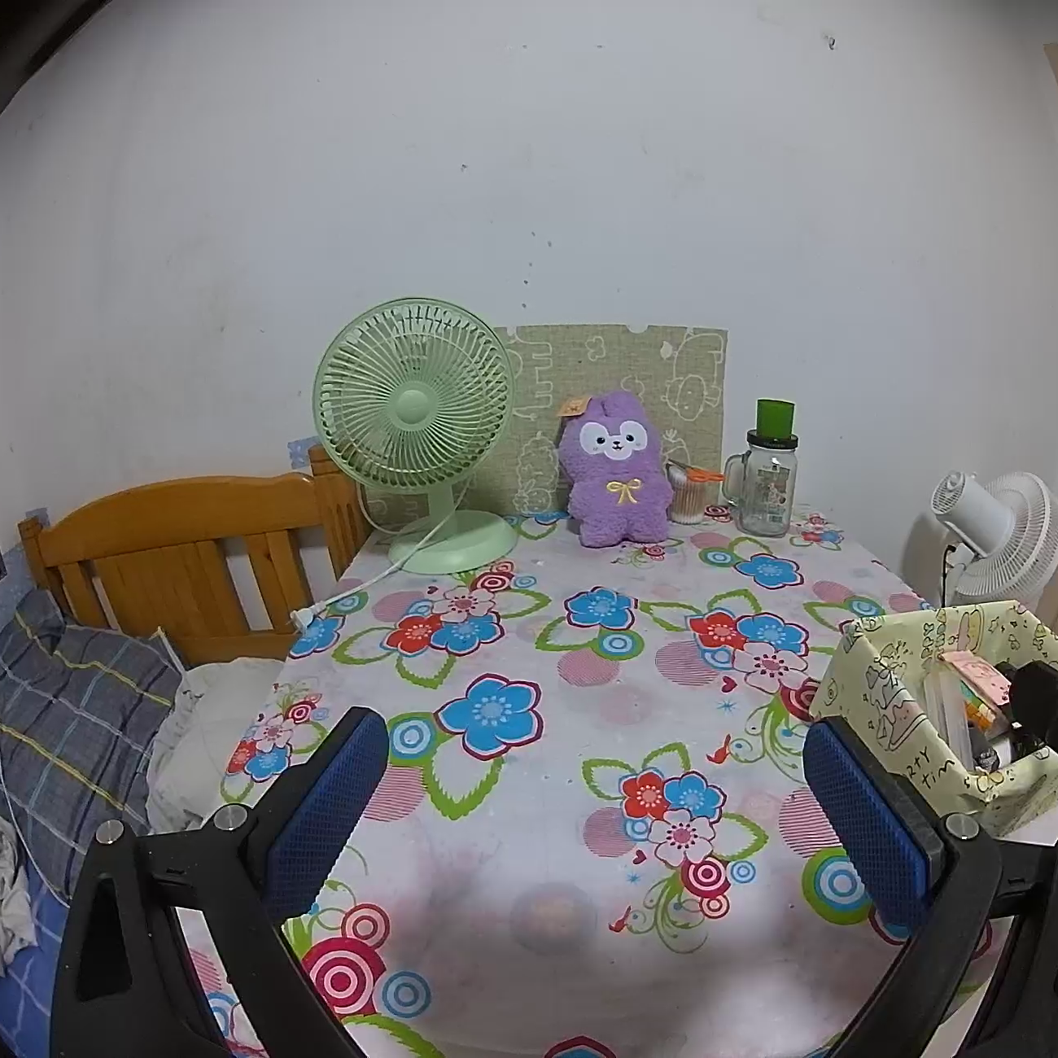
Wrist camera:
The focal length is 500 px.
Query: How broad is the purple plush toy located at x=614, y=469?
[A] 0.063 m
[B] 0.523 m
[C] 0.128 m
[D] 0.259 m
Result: C
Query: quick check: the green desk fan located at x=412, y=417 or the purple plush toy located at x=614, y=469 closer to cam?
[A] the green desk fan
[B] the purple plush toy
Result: A
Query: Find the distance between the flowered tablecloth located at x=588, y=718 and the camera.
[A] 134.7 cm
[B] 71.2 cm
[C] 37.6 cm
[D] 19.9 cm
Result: C
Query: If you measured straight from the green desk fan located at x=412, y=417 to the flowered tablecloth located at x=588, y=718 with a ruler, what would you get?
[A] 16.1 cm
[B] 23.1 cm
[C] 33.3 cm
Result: C
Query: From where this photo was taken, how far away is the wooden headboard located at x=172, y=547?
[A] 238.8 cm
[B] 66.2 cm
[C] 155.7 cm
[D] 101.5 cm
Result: B
